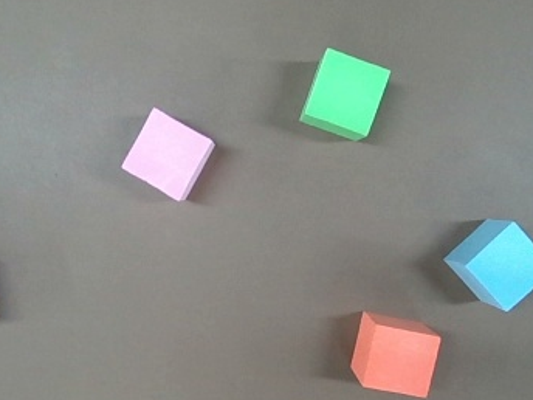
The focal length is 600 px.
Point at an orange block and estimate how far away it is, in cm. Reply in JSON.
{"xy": [397, 351], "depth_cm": 55.5}
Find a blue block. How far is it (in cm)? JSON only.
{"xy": [496, 259], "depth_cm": 54.6}
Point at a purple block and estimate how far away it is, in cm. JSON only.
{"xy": [169, 154], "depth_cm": 53.9}
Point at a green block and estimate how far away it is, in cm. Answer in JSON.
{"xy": [349, 84], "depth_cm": 53.2}
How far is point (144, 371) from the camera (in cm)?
62.1
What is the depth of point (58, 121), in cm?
59.4
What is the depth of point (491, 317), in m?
0.614
